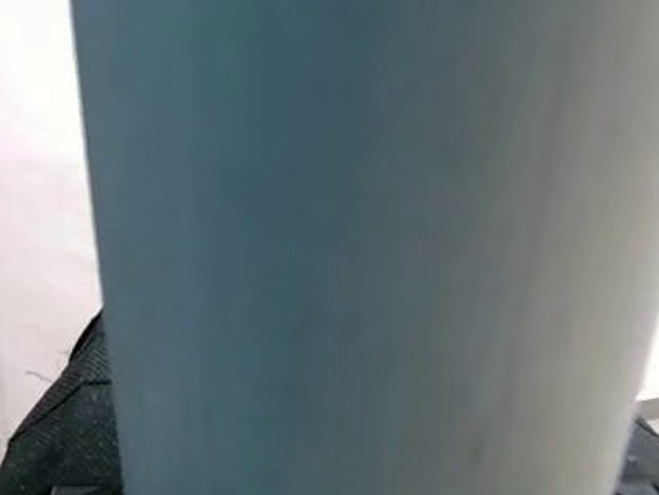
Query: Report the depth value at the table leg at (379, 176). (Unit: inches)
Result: 1.8
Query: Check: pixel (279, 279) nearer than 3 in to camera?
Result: Yes.
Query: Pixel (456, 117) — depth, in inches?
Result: 1.7
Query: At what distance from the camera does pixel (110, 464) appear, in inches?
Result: 2.5
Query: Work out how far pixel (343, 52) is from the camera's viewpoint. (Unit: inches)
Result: 1.6
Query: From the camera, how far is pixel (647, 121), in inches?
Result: 1.9
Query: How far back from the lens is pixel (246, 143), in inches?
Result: 1.7
